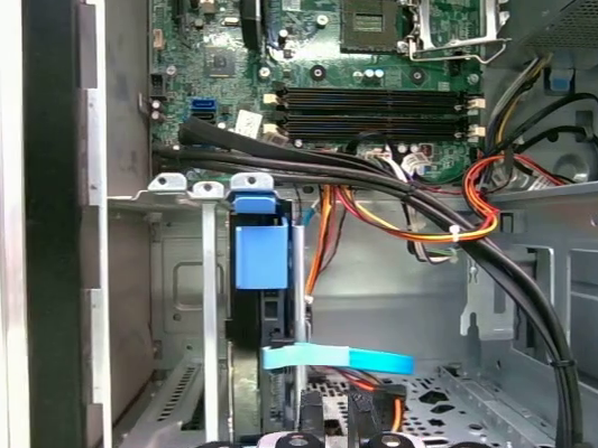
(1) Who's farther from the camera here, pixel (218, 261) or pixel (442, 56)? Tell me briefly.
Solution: Pixel (442, 56) is deeper.
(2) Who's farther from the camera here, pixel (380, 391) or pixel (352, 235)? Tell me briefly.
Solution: Pixel (352, 235) is deeper.
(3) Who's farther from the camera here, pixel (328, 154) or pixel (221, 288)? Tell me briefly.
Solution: Pixel (328, 154) is deeper.
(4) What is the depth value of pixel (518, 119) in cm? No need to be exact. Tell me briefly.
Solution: Somewhere near 34 cm.
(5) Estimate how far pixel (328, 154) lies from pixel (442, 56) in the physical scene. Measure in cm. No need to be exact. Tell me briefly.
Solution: Estimated: 14 cm.
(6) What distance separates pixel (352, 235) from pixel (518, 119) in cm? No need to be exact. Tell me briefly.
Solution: Looks like 16 cm.
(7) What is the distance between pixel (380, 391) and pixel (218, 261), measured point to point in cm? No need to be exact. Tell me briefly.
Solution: That's roughly 9 cm.
